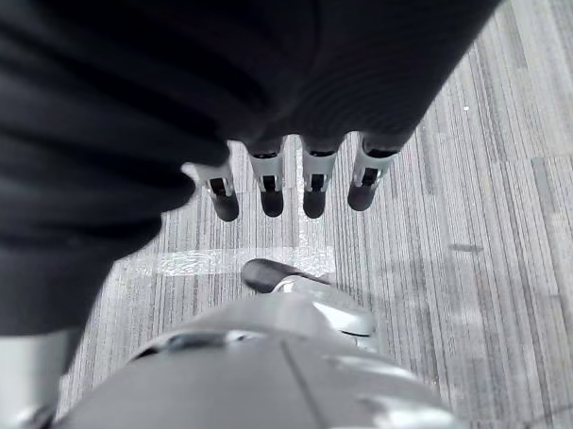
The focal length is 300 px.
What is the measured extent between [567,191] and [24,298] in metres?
0.738

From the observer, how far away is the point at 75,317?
7.9 cm

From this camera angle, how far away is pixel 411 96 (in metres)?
0.079

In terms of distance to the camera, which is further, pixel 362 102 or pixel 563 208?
pixel 563 208

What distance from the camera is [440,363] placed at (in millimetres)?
513

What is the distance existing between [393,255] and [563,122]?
0.396 metres

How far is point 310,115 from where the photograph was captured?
0.081 meters

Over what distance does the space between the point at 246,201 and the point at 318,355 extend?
17.90 inches

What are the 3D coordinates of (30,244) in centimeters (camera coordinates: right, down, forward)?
(-5.7, 0.7, 6.4)

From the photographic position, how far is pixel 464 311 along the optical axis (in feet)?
1.725

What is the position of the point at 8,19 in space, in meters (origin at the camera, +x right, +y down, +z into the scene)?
(-0.042, -0.029, 0.044)

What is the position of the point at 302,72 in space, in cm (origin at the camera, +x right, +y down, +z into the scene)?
(0.3, -3.0, 6.5)

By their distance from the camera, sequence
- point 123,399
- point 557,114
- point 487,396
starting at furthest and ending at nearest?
point 557,114 → point 487,396 → point 123,399

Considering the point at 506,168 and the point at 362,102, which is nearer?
the point at 362,102

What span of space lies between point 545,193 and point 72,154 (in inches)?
27.77

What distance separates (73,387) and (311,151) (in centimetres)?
87.0

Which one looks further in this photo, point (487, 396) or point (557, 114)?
point (557, 114)

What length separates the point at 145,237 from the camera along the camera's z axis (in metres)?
0.083

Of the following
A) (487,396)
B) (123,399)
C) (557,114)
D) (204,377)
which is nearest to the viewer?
(123,399)

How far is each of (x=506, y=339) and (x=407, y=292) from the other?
6.64 inches

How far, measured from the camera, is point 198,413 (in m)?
0.124

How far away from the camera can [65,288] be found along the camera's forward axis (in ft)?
0.238

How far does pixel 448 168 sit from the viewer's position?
595mm
